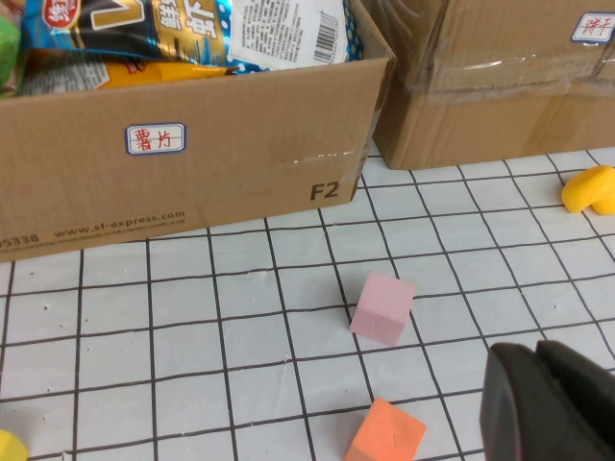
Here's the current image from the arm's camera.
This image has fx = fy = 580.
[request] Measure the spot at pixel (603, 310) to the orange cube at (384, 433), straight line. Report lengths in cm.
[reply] 22.9
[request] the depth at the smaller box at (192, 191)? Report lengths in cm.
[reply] 42.5
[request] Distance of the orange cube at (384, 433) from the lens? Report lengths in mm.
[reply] 339
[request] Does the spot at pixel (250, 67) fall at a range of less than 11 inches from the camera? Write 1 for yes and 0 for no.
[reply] 0
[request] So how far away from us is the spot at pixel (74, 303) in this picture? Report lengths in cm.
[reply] 41.2
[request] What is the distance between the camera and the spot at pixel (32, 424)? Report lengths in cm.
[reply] 35.6
